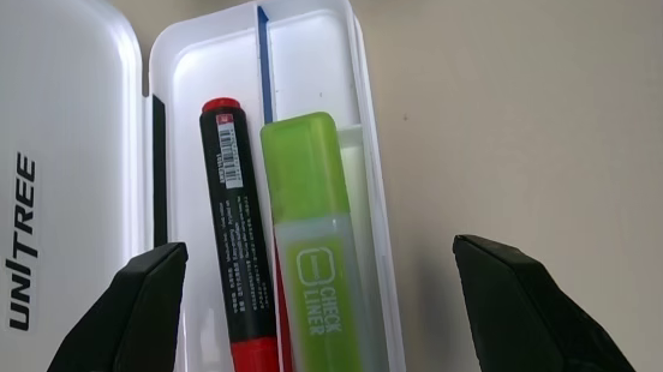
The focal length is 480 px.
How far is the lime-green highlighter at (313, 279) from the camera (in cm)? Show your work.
True span ~ 2.4 cm
Opposite edges: (284, 283), (358, 273)
Span in the image = sqrt((358 - 284)**2 + (283 - 273)**2) = 75 px
Depth = focal length * true span / span in the image = 480 * 2.4 / 75 = 15.4 cm
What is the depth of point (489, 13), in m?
0.17
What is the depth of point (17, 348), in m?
0.13
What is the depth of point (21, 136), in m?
0.15
